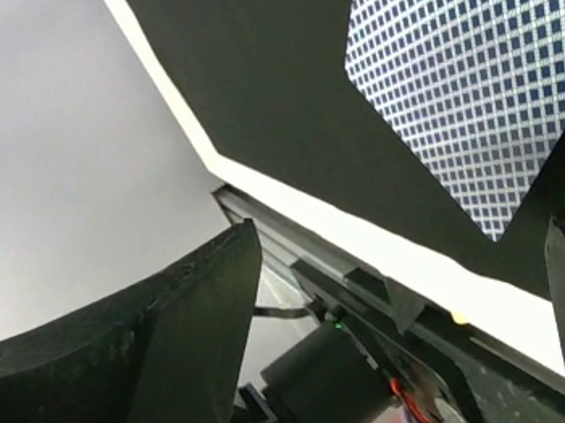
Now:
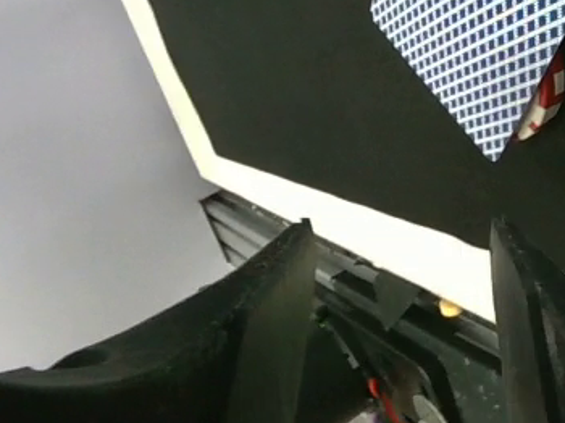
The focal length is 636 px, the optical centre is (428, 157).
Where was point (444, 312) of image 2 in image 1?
[456, 319]
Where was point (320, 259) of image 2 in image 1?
[331, 256]
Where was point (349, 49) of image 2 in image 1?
[324, 72]
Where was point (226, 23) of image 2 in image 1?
[203, 32]
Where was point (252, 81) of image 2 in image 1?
[238, 90]
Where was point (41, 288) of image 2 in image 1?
[65, 293]
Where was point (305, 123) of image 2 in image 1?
[295, 136]
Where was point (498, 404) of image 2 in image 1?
[518, 411]
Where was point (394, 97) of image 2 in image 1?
[376, 125]
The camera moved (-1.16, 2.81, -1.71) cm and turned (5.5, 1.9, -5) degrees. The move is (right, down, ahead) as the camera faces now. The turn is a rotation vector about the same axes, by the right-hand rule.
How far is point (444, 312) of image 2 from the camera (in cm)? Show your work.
Match in image 1: (456, 319)
Lens distortion: small
With the camera's turn undone = (456, 319) rotated by (-5.5, -1.9, 5) degrees = (418, 387)
Shift in y = 387 - 312 = 75 px
Pixels from centre = 387 - 157 = 230 px
Depth = (focal length * move down - pixels from centre * move ahead) / shift = (636 * 2.81 - 230 * (-1.71)) / 75 = (1787.16 - (-393.3)) / 75 = 2180.46 / 75 = 29.1 cm
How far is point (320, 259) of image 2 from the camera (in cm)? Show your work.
Match in image 1: (331, 256)
Lens distortion: small
With the camera's turn undone = (331, 256) rotated by (-5.5, -1.9, 5) degrees = (296, 310)
Shift in y = 310 - 259 = 51 px
Pixels from centre = 310 - 157 = 153 px
Depth = (focal length * move down - pixels from centre * move ahead) / shift = (636 * 2.81 - 153 * (-1.71)) / 51 = (1787.16 - (-261.63)) / 51 = 2048.79 / 51 = 40.2 cm
